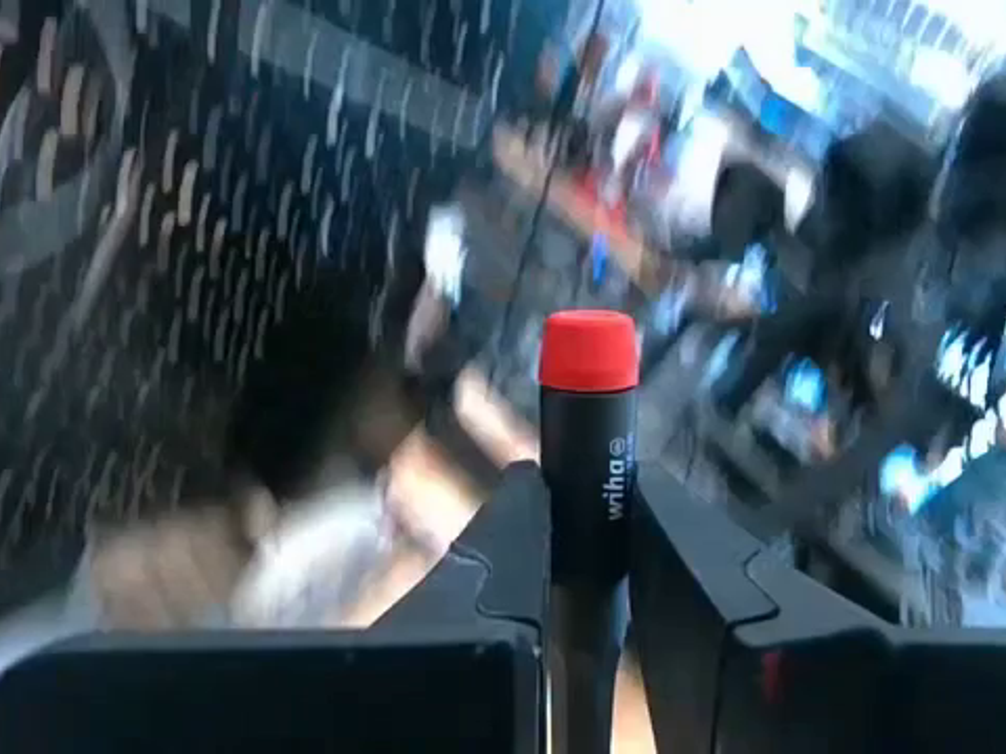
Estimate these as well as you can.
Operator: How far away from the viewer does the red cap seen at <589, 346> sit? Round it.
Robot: 9 cm
